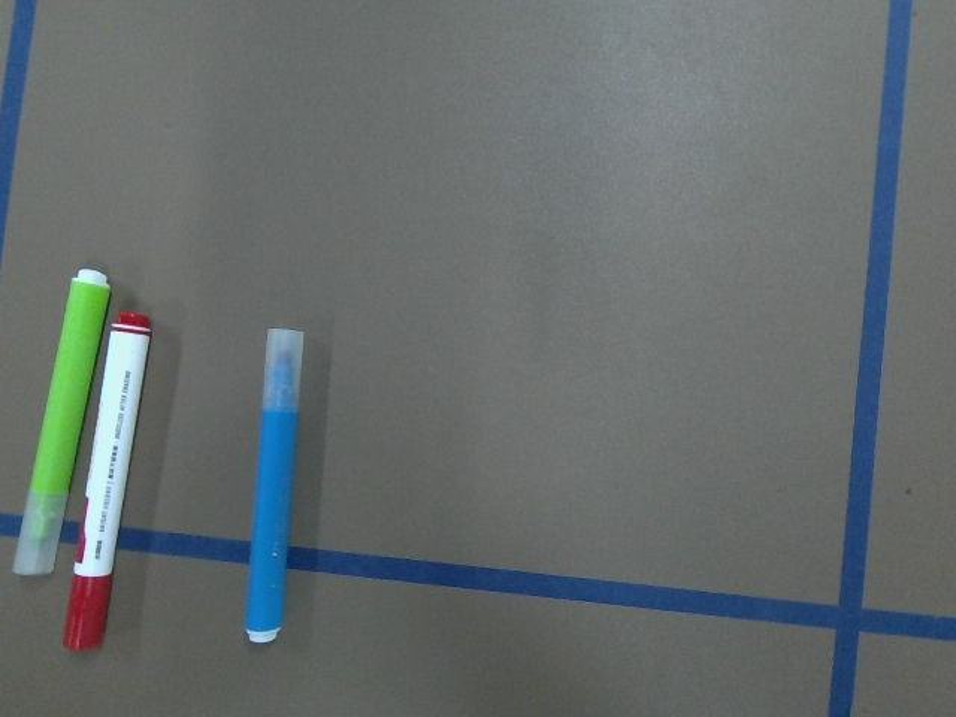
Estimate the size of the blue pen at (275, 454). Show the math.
True span ≈ 13.2 cm
Opposite edges: (262, 640), (285, 329)
Span in pixels = √((285 - 262)² + (640 - 329)²) = 312 px
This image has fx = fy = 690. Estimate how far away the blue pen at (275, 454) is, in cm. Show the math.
Distance from the camera = focal length · true span / span in pixels = 690 · 13.2 / 312 = 29.2 cm
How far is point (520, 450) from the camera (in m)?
0.305
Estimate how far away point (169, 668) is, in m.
0.303
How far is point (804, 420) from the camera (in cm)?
30.3
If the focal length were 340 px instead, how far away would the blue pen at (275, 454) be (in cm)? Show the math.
Distance from the camera = focal length · true span / span in pixels = 340 · 13.2 / 312 = 14.4 cm
